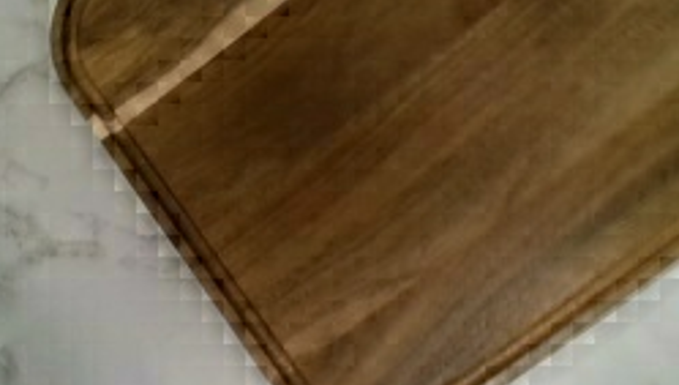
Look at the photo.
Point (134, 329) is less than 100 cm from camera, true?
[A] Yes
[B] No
A
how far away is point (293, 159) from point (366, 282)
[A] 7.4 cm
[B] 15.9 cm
A
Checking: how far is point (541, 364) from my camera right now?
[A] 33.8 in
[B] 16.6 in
B
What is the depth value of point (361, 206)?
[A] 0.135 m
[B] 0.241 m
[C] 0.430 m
C
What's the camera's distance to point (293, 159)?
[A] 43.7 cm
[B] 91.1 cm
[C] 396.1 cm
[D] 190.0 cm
A
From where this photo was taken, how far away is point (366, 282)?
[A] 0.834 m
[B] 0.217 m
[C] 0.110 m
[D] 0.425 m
D
